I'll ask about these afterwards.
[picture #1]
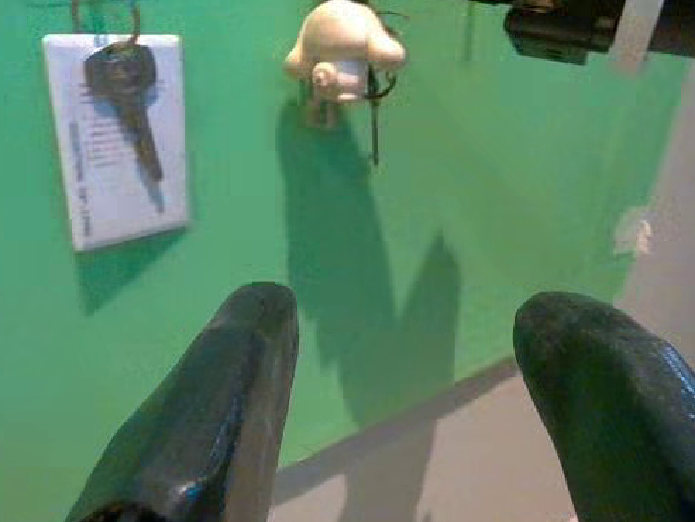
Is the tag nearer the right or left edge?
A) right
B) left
B) left
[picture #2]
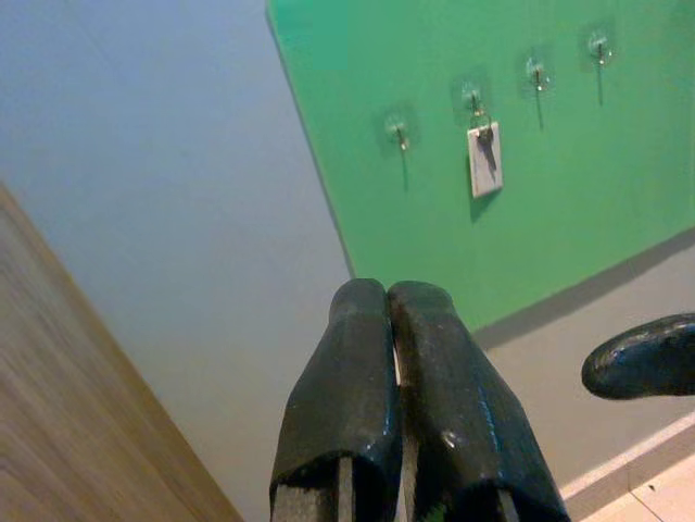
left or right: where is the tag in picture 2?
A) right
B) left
A) right
